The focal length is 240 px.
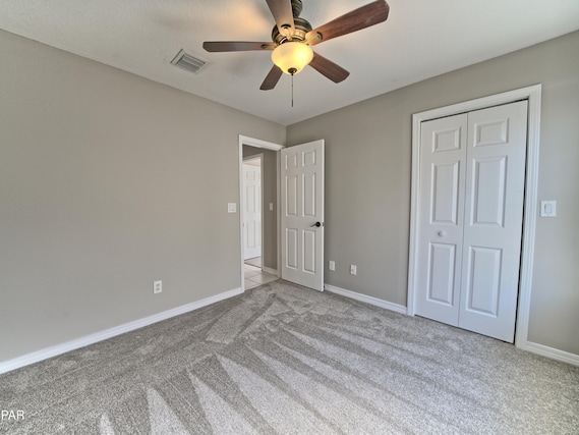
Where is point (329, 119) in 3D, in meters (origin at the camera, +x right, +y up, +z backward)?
(0.51, 1.29, -3.25)

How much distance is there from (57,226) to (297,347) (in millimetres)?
2152

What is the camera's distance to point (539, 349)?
203 cm

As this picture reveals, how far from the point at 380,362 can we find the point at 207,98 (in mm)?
3079

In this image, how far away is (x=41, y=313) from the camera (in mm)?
1761

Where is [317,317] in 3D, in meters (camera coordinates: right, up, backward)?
(0.29, -1.04, -2.55)

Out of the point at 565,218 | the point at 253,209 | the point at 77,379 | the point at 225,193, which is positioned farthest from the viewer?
the point at 253,209

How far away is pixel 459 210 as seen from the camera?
7.76 ft

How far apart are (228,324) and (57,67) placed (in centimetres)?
259

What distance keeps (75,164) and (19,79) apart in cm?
64

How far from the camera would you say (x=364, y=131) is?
293 centimetres

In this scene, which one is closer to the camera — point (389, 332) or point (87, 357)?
point (87, 357)

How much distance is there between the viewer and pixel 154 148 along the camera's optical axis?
233cm

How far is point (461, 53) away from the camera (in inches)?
81.9

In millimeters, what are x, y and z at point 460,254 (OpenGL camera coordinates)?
(1597, -347, -2381)

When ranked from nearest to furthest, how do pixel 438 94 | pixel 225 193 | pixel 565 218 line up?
pixel 565 218 → pixel 438 94 → pixel 225 193

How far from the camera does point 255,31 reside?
67.7 inches

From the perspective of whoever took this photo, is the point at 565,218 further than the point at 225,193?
No

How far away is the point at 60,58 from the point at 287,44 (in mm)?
1837

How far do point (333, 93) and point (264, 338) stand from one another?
103 inches

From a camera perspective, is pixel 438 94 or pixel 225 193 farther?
pixel 225 193

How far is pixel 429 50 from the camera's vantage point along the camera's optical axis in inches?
79.8

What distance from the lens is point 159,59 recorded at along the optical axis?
2.01 m
